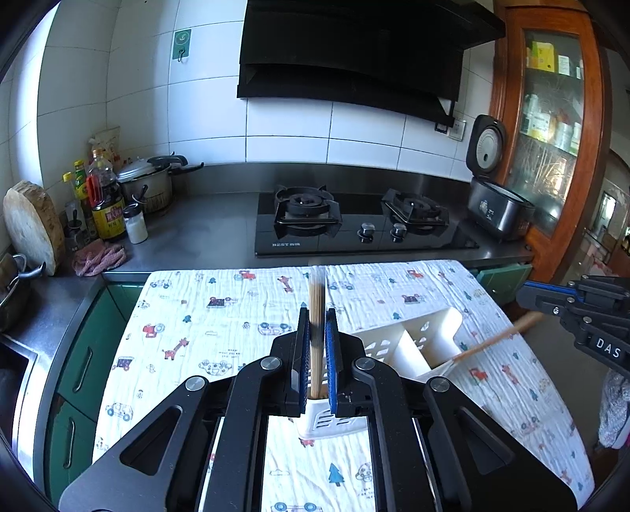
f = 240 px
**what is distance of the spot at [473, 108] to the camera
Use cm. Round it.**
From where the picture was taken, the spot at [473, 108] is about 88 cm away.

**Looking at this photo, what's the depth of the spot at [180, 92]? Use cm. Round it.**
The spot at [180, 92] has a depth from the camera of 67 cm.

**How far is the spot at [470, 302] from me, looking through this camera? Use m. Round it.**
From the lens, the spot at [470, 302] is about 0.47 m away.

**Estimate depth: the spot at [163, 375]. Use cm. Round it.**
The spot at [163, 375] sits 28 cm from the camera.

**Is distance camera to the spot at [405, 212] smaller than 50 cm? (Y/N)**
N.

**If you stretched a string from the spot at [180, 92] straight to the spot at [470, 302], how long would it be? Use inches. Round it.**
The spot at [180, 92] and the spot at [470, 302] are 46 in apart.

